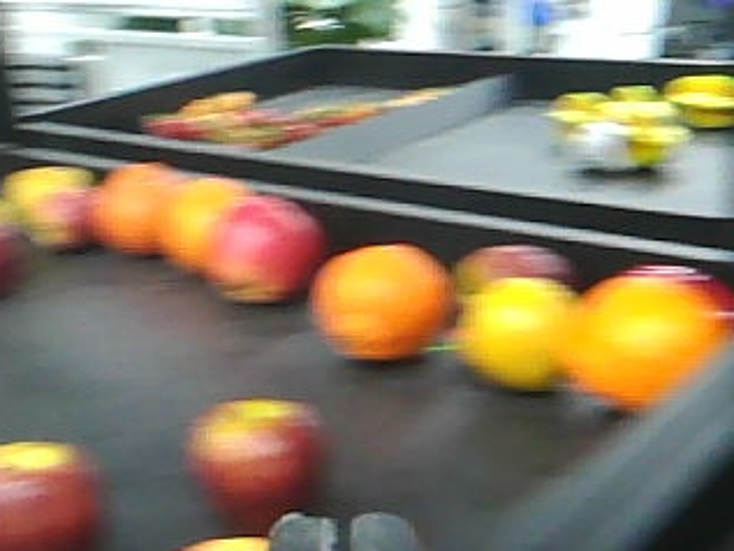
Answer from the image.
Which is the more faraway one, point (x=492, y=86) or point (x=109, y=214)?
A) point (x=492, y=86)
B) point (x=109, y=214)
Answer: A
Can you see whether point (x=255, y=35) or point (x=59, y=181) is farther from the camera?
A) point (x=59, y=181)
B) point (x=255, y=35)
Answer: B
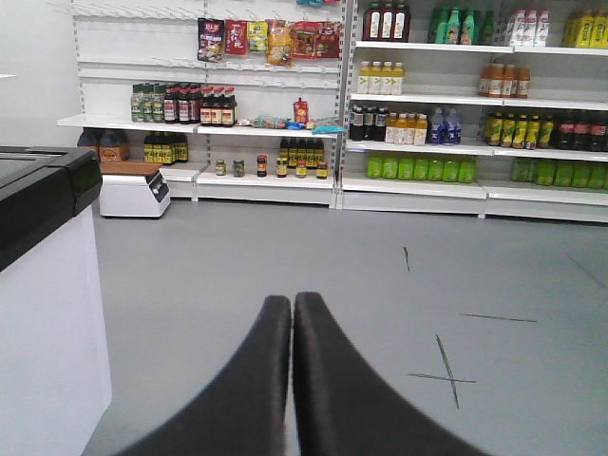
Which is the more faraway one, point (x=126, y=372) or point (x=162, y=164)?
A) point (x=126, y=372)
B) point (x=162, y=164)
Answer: B
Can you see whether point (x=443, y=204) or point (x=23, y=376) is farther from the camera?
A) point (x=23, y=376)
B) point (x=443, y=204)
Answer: B
